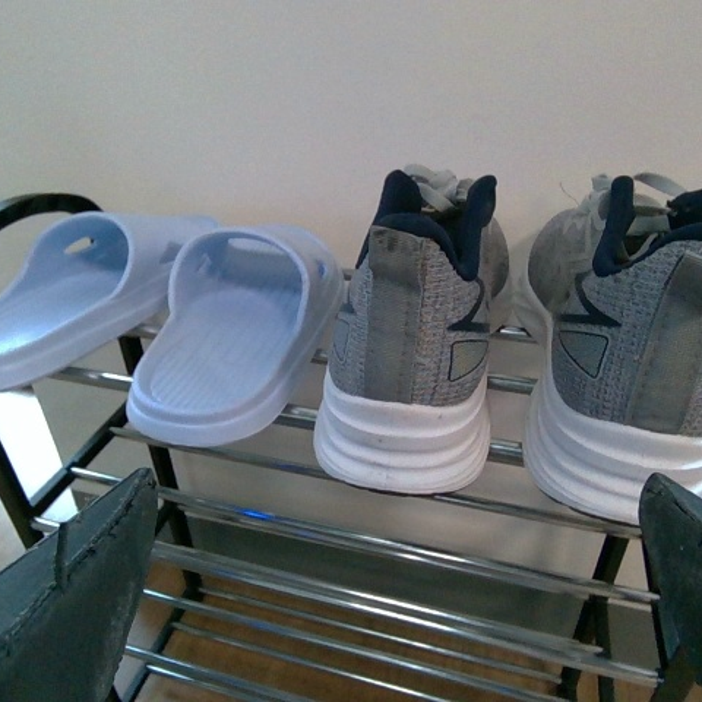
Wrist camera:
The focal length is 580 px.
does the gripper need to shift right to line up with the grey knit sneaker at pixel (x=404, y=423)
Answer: Yes
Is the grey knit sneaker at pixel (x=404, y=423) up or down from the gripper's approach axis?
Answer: Down
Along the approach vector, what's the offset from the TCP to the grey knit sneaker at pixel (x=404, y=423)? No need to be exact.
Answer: ~13 cm
